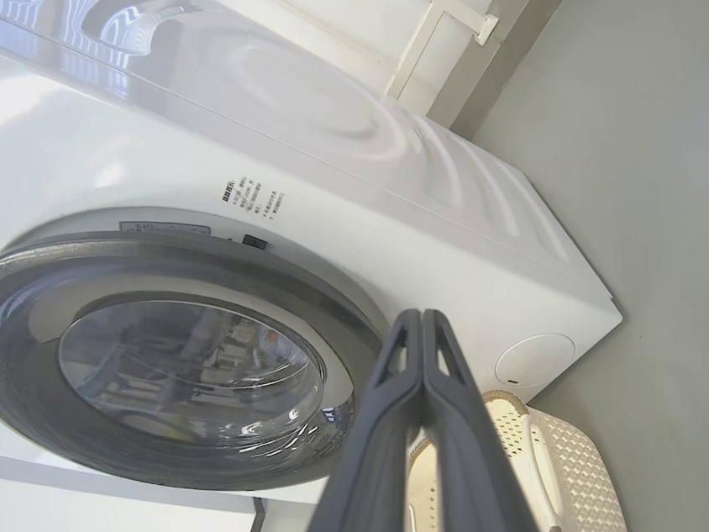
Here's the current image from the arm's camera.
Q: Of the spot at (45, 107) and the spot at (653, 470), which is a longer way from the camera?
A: the spot at (653, 470)
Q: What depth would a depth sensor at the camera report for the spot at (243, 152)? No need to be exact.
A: roughly 326 mm
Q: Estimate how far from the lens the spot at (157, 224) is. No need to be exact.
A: roughly 350 mm
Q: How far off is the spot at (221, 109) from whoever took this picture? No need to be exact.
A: roughly 355 mm
